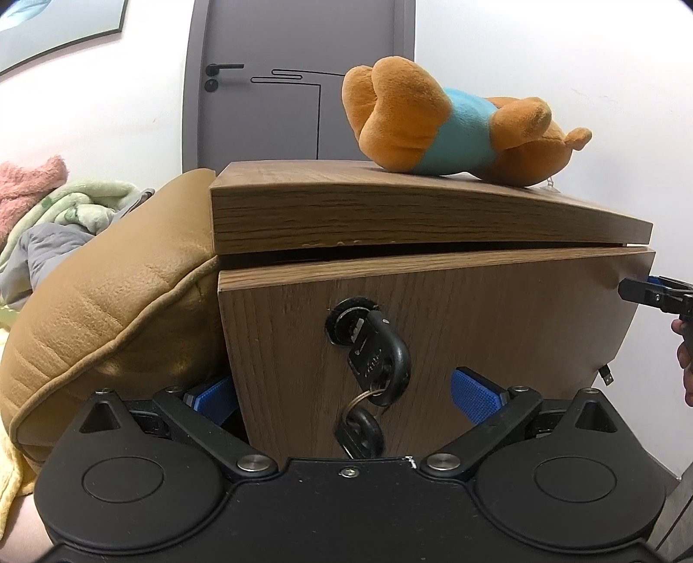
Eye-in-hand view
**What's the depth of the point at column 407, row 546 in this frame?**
3.8 cm

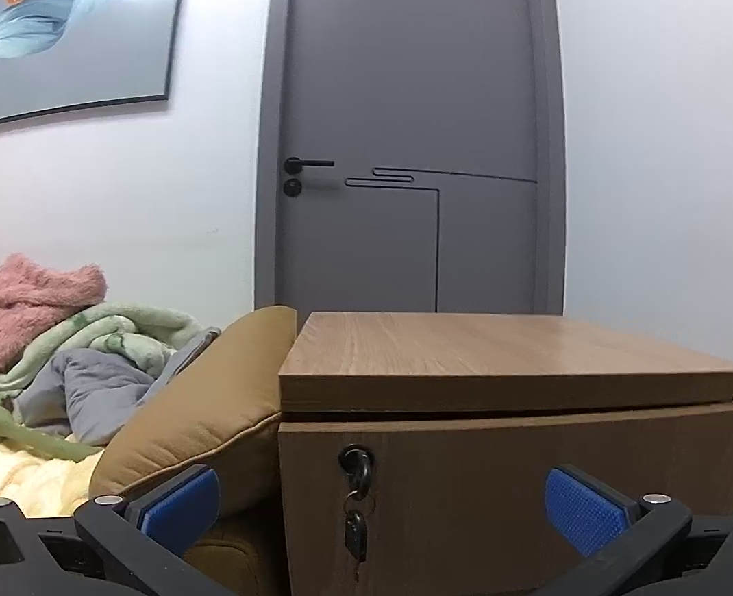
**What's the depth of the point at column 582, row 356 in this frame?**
40.6 cm

